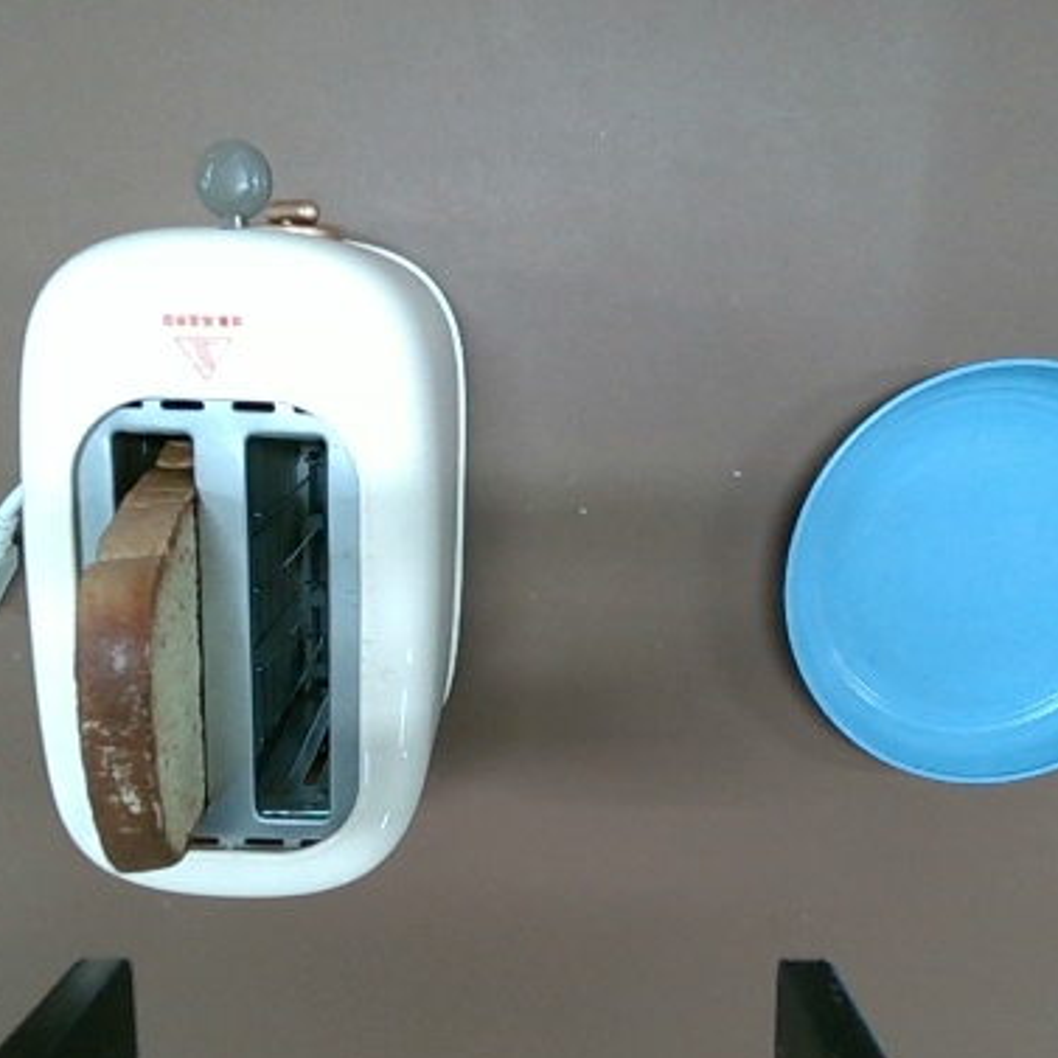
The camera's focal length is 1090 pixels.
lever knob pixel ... (234,175)
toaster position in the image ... (245,559)
